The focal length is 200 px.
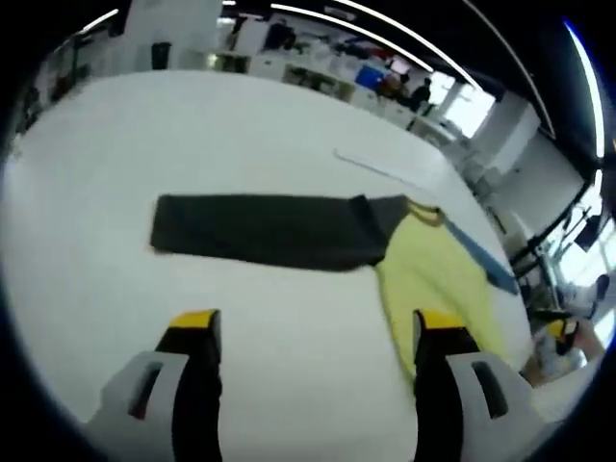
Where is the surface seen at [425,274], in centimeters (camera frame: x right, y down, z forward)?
(18.0, 8.0, 29.4)

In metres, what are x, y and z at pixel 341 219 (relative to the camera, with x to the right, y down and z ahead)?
(0.037, -0.009, 0.305)

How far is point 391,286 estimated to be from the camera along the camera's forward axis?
0.25 meters

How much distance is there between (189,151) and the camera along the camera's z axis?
0.29 m

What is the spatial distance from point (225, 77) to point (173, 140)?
61.2 centimetres

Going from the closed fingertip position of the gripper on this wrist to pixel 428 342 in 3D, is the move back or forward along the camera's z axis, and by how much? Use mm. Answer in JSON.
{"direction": "back", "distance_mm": 49}

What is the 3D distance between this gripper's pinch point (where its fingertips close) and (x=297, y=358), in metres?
0.09

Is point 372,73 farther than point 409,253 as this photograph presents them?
Yes

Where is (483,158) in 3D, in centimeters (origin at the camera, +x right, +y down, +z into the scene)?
(335.3, -135.1, 290.1)

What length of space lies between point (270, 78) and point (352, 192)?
6.817 feet

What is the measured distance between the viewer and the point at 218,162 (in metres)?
0.30

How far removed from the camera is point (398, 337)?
0.21 m

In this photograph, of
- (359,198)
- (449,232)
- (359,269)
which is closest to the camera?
(359,269)

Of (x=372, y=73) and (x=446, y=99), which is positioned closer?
(x=372, y=73)

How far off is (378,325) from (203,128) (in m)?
0.47

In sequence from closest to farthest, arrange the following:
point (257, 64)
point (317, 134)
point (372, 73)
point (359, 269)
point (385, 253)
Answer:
point (359, 269)
point (385, 253)
point (317, 134)
point (257, 64)
point (372, 73)

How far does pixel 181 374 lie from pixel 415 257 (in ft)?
1.12

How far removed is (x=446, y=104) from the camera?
417.4 centimetres

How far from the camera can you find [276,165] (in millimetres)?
342

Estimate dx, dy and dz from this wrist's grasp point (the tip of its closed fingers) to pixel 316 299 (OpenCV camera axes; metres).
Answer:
(0.002, 0.031, 0.090)

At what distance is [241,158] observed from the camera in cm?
32.2

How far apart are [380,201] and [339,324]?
10.08 inches

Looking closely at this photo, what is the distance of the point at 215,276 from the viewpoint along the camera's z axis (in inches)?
7.41

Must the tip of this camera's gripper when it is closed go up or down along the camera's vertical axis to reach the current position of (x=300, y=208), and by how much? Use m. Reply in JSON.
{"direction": "up", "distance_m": 0.075}

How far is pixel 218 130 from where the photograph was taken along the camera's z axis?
1.173 feet

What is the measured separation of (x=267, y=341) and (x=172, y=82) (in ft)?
3.03
